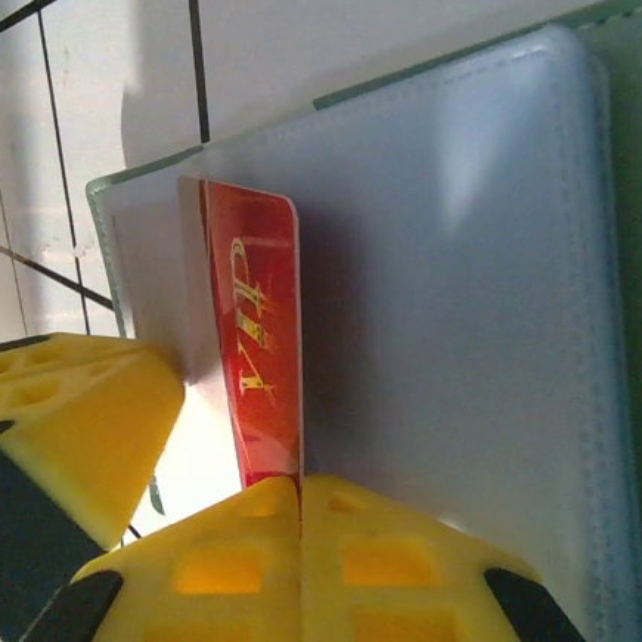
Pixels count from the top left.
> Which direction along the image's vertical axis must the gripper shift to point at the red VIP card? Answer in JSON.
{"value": "up"}
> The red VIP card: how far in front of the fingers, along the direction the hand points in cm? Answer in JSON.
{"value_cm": 1.9}
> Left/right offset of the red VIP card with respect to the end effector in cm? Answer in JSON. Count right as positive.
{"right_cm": -0.8}
